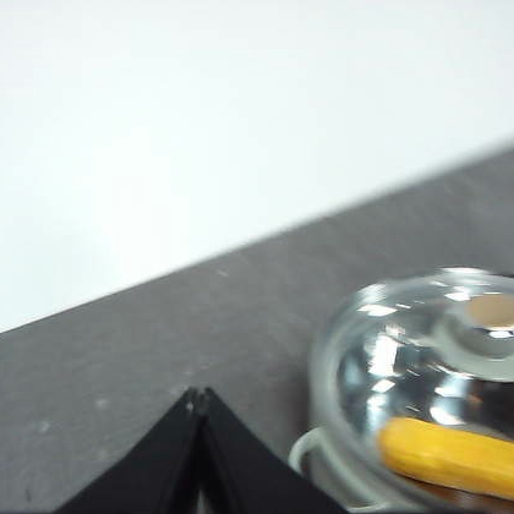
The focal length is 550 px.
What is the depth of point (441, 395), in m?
0.498
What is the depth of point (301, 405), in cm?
56.6
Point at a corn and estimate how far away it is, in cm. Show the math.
Pixel: (479, 463)
Opposite edges: (472, 492), (485, 435)
Apparent span = sqrt((485 - 472)**2 + (492 - 435)**2) = 58 px
Real span ~ 4.2 cm
Distance from the camera = focal length * real span / apparent span = 550 * 4.2 / 58 = 39.8 cm
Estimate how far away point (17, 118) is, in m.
0.613
